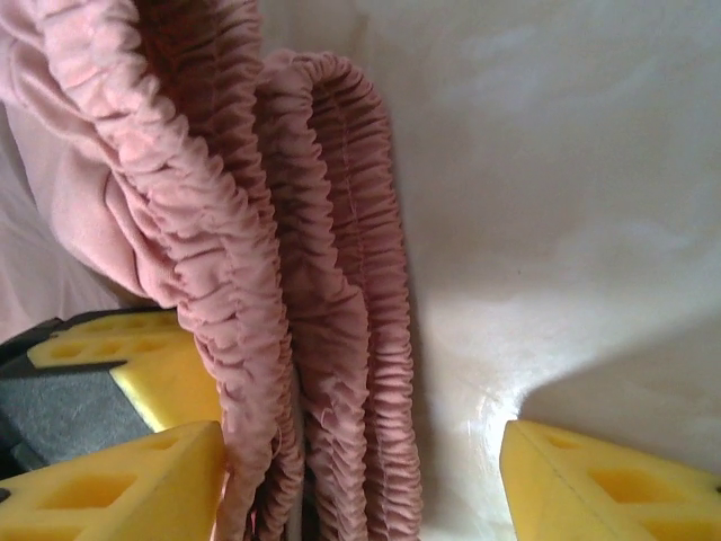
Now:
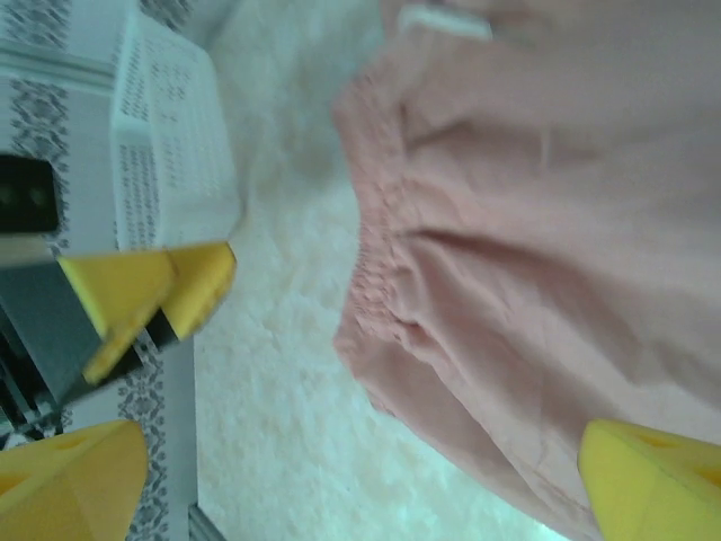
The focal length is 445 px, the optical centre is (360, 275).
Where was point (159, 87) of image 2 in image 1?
out of view
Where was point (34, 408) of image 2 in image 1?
moved
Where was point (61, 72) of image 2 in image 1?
out of view
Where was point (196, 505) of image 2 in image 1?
out of view
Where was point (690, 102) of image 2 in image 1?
out of view
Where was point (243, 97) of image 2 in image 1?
out of view
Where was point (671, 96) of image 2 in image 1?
out of view
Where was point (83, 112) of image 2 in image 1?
out of view
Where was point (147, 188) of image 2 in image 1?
out of view
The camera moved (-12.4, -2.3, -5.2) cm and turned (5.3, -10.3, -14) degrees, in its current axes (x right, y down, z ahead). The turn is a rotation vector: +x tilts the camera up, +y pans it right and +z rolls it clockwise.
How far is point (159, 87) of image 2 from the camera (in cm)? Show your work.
In image 1: out of view, so can't triangulate
Depth by eye ≈ 50.9 cm
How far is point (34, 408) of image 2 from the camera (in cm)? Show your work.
In image 1: it moved, so can't triangulate
Depth by eye ≈ 18.3 cm
